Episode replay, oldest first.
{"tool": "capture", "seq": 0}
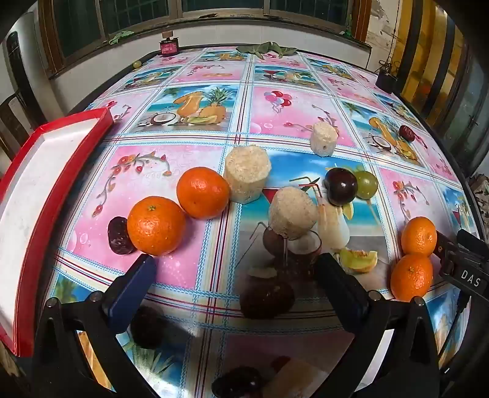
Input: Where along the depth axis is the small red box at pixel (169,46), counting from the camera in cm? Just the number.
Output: 40.6
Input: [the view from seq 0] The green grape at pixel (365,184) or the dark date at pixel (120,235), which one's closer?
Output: dark date
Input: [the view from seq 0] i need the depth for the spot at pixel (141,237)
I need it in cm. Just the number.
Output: 9.4
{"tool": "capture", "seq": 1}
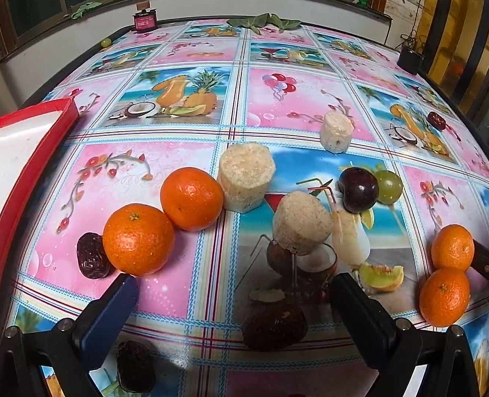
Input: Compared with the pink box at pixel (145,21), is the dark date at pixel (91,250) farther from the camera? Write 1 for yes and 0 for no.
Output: 0
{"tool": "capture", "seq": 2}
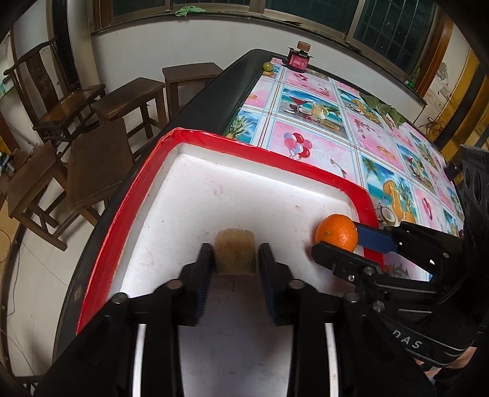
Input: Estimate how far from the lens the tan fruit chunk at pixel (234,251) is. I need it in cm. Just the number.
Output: 10.7
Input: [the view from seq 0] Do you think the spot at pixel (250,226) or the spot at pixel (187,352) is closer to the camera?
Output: spot at pixel (187,352)
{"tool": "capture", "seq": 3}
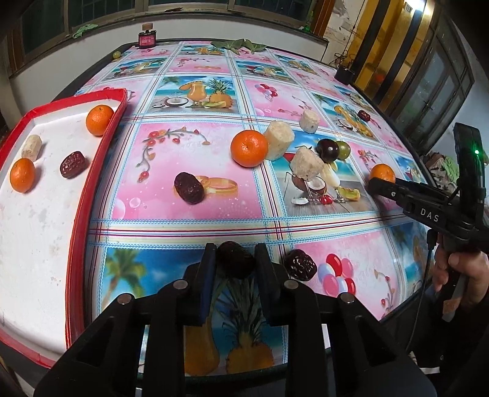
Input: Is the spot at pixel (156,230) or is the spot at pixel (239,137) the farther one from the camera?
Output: spot at pixel (239,137)
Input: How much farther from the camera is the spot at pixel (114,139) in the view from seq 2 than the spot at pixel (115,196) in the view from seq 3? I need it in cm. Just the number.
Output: 43.3
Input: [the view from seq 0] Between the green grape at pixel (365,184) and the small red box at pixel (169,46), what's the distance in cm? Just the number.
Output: 62.0
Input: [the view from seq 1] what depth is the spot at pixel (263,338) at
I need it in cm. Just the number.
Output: 8.4
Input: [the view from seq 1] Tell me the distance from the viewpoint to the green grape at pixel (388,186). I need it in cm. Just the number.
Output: 13.7
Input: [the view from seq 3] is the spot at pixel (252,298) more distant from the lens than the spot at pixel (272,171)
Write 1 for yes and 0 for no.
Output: 0
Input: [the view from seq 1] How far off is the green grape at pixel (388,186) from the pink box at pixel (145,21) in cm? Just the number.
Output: 61.9
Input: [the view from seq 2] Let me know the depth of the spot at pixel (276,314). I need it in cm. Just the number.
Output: 6.5
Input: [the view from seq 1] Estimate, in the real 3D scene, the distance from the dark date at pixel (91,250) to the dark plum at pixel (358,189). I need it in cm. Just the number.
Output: 15.9
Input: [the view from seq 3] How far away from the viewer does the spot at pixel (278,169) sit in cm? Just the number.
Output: 18.6
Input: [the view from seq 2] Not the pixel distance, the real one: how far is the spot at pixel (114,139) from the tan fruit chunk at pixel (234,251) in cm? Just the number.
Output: 69.9
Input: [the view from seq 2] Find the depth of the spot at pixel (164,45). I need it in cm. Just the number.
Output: 95.8
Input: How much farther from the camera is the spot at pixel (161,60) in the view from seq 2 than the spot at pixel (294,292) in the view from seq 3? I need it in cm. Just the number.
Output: 99.2
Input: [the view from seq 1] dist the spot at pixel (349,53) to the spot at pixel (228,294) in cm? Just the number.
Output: 49.2
